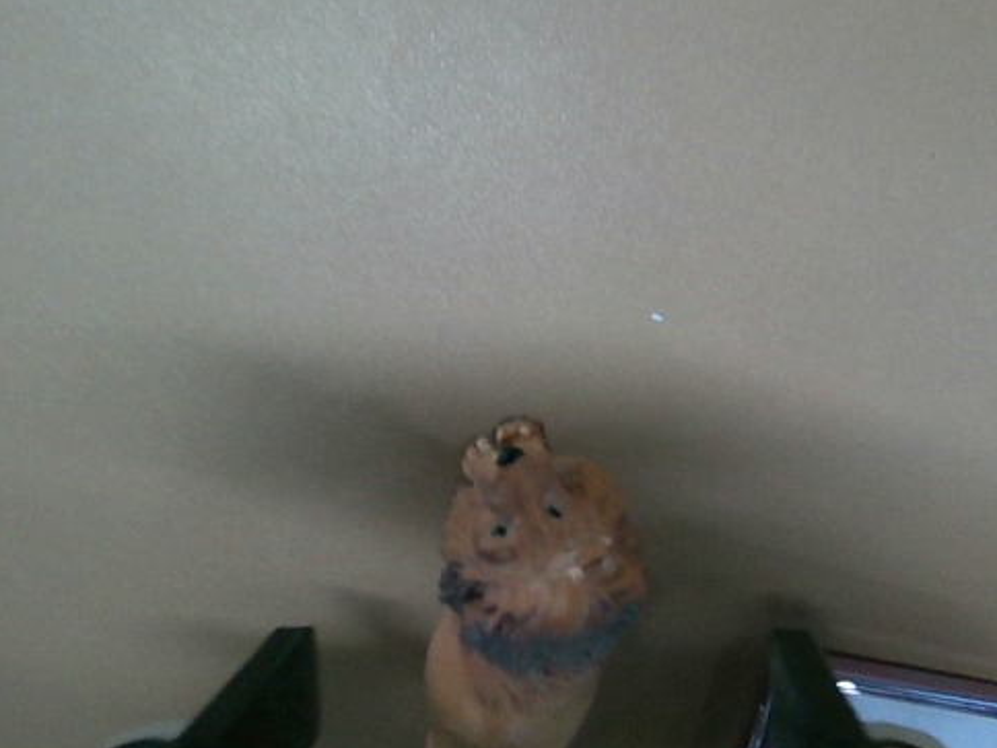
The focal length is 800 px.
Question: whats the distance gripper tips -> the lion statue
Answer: about 42 millimeters

